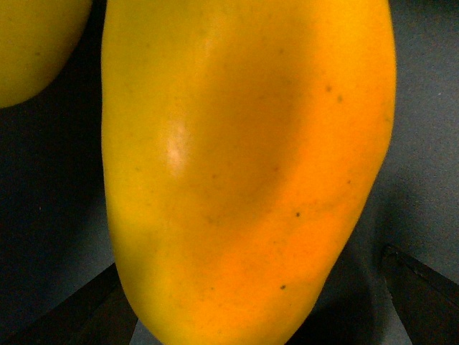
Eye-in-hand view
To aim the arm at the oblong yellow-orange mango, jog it 0 inches to the left and 2 inches up.
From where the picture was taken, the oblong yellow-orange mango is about 2 inches away.
